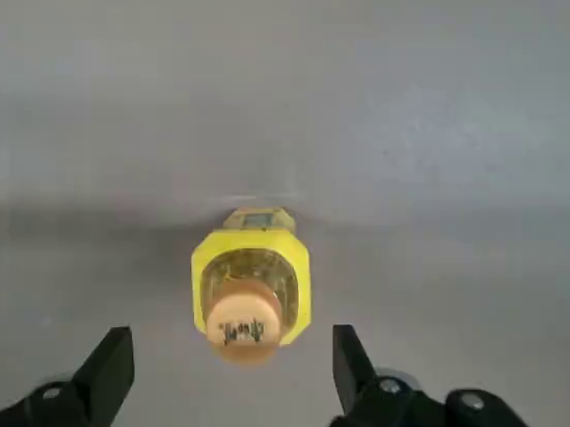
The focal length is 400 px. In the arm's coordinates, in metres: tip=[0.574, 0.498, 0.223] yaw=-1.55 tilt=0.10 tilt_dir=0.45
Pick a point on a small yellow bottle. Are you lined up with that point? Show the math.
Small yellow bottle: pixel (250, 267)
Where the gripper would land: (235, 332)
Offset right in the image ≈ 0.005 m
Offset up in the image ≈ 0.022 m
Image right, in the arm's axes = (cos(yaw), sin(yaw)) = (cos(-1.55), sin(-1.55)) = (0.021, -1.000)
Image up, in the arm's axes = (-sin(yaw), cos(yaw)) = (1.000, 0.021)
Move = offset right · image right + offset up · image up = 0.005 · (0.021, -1.000) + 0.022 · (1.000, 0.021) = (0.022, -0.005) m
Target = tip + move = (0.574, 0.498) + (0.022, -0.005) = (0.596, 0.493) m
Length of the move = √(0.022² + (-0.005)²) = 0.023 m
Lined up (within 0.02 m)? 0.023 ≥ 0.02, so no
